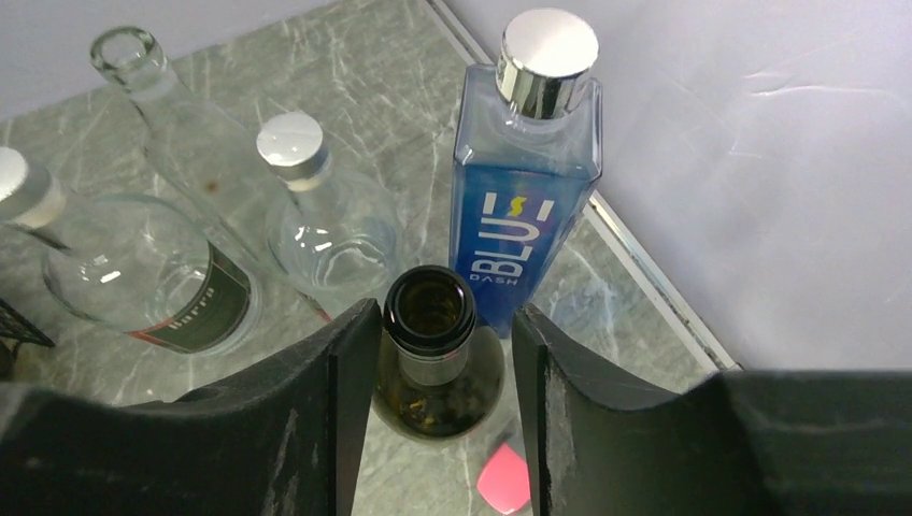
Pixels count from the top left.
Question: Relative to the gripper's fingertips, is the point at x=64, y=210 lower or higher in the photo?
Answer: higher

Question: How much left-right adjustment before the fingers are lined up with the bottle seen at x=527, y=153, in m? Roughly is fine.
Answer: 0.03 m right

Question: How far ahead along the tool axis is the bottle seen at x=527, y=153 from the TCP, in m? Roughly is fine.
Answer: 0.07 m

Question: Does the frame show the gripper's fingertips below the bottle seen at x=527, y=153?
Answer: yes

